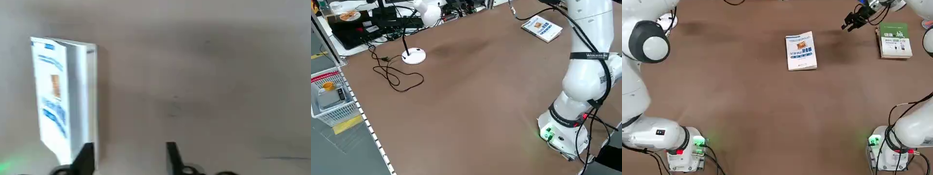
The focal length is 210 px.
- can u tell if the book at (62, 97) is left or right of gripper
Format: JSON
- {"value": "left"}
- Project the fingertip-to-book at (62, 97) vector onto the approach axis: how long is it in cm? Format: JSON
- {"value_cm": 19.8}
